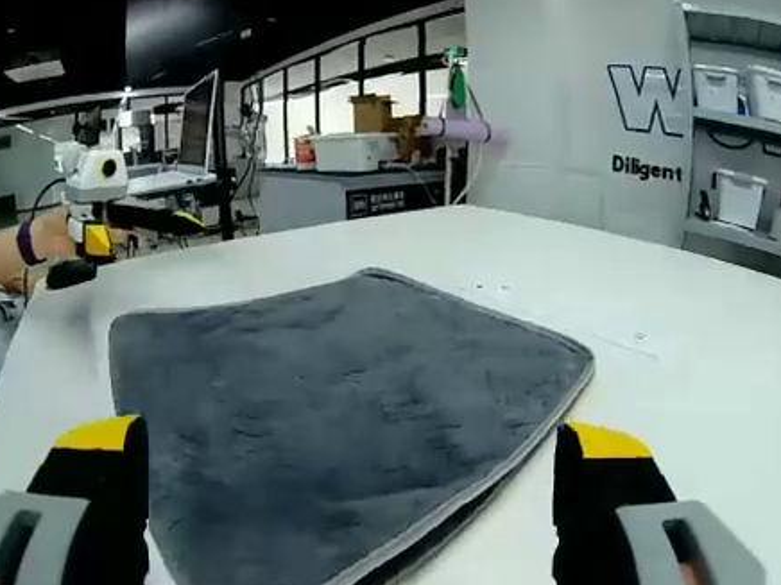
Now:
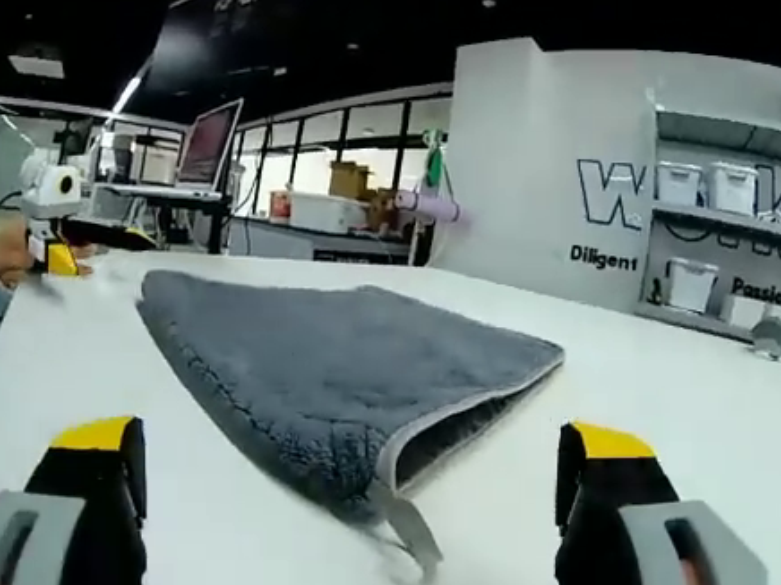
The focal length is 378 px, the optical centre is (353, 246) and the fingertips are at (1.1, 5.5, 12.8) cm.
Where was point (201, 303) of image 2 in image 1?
[165, 356]
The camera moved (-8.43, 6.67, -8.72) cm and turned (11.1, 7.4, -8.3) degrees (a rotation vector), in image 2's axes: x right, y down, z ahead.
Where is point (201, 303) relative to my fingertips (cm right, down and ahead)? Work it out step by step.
Same point in image 1: (165, 356)
Lens distortion: too large to triangulate
Depth by eye ≈ 31.4 cm
Right of the camera ≈ -13.5 cm
Down from the camera ≈ 5.0 cm
Offset = (right, down, depth) - fingertips = (-13.5, 5.0, 31.4) - (1.1, 5.5, 12.8) = (-14.6, -0.5, 18.6) cm
Between the fingers? no
